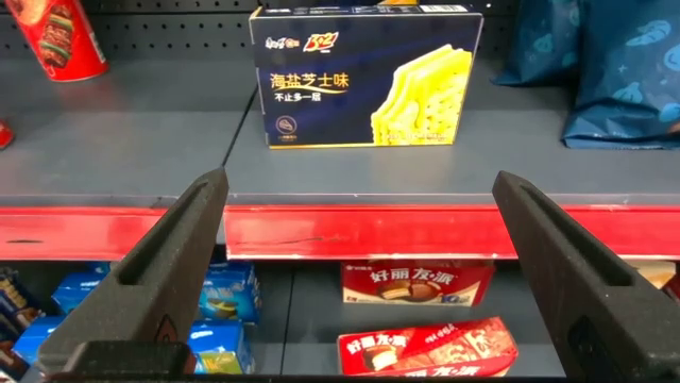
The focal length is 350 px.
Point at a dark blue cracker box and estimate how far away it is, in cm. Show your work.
Position in the image: (364, 67)
Opposite edges: (258, 78), (468, 74)
Apparent size = √((468 − 258)² + (78 − 74)²) = 210 px
Physical size ≈ 16.5 cm
Distance = focal length × physical size ÷ apparent size = 350 × 16.5 ÷ 210 = 27.5 cm
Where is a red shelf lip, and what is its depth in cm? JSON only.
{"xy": [274, 232], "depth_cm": 26.4}
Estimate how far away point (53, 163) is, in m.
0.297
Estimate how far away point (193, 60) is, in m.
0.492
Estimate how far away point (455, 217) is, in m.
0.260
